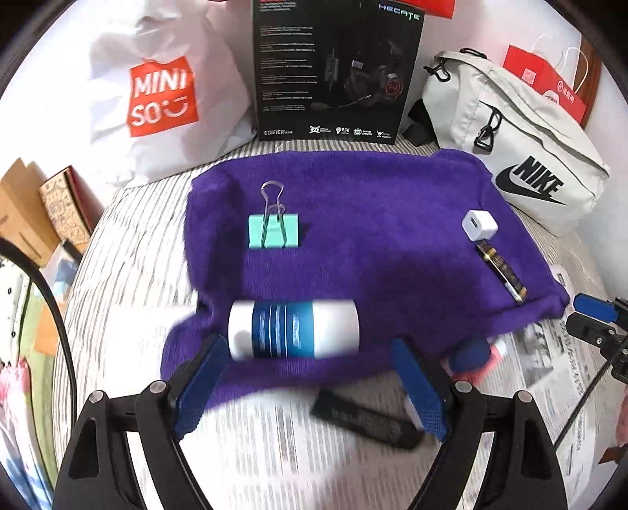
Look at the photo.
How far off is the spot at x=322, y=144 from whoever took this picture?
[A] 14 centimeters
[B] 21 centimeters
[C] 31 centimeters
C
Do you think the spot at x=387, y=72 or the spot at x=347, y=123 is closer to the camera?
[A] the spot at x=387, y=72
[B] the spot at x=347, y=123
A
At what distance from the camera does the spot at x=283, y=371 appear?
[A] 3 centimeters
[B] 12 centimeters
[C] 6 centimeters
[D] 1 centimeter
B
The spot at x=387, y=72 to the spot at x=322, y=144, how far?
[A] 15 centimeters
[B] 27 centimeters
A
